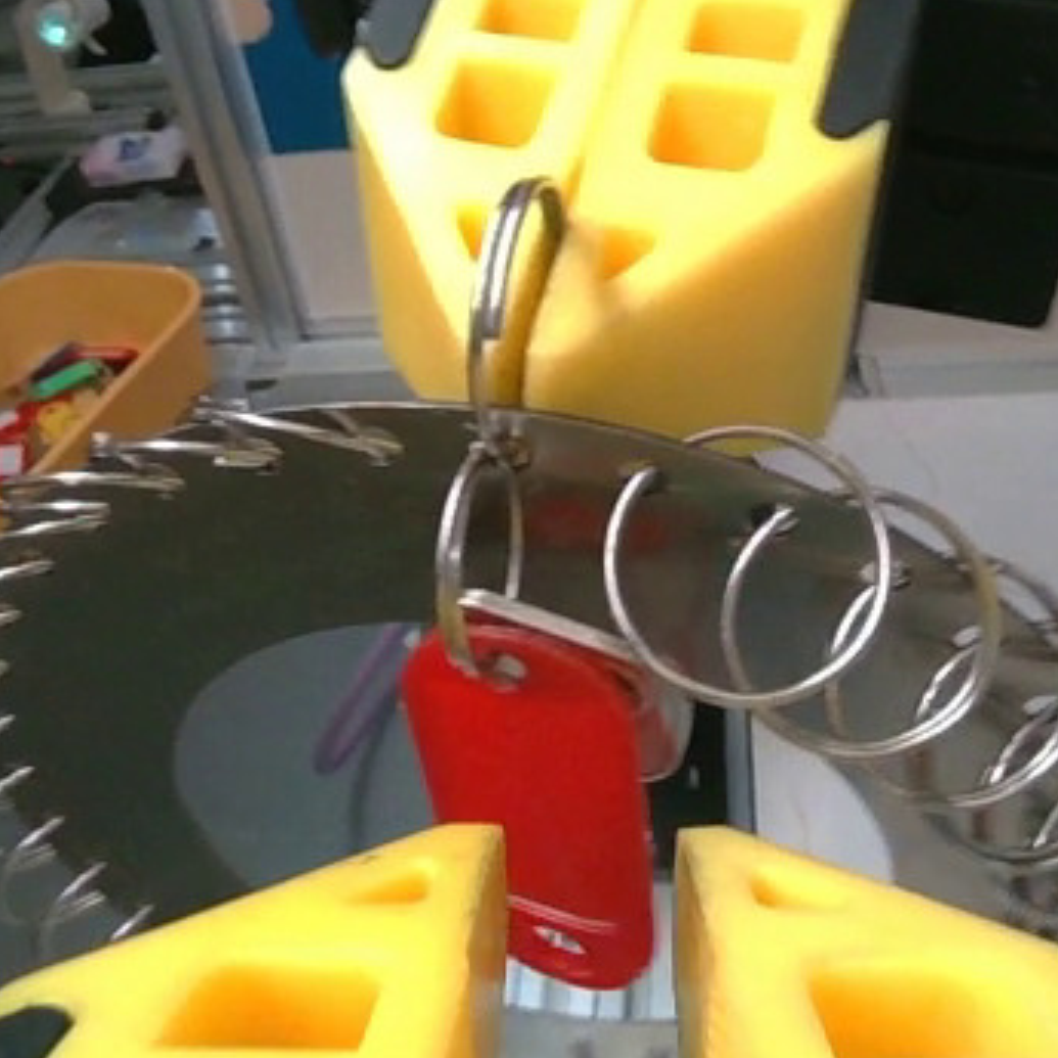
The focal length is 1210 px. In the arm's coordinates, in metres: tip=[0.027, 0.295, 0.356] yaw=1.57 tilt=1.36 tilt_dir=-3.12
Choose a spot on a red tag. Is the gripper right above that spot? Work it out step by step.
Red tag: at (529, 755)
Where the gripper would land: below the image
Error right in the image ≈ -0.005 m
Error up in the image ≈ 0.014 m
Image right, in the arm's axes = (cos(yaw), sin(yaw)) = (cos(1.57), sin(1.57)) = (0.001, 1.000)
Image up, in the arm's axes = (-sin(yaw), cos(yaw)) = (-1.000, 0.001)
Move = error right * image right + error up * image up = -0.005 * (0.001, 1.000) + 0.014 * (-1.000, 0.001) = (-0.014, -0.005) m
Target = tip + move = (0.027, 0.295) + (-0.014, -0.005) = (0.013, 0.290) m
Distance to move = sqrt((-0.014)^2 + (-0.005)^2) = 0.015 m
Lined up (within 0.02 m)? 0.015 < 0.02, so yes
